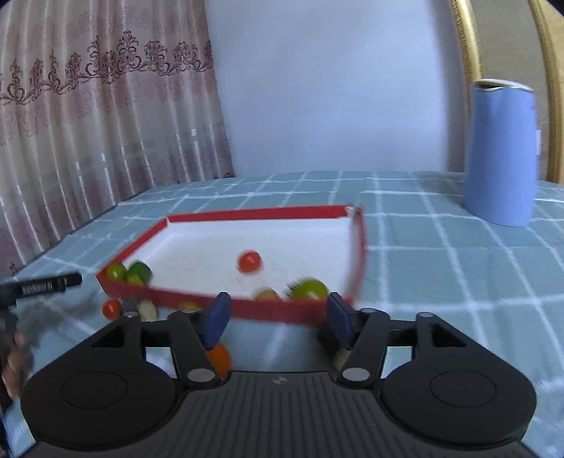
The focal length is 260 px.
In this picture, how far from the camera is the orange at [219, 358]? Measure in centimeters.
16.9

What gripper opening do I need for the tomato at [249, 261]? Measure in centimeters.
3.0

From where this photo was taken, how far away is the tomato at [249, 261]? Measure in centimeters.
29.9

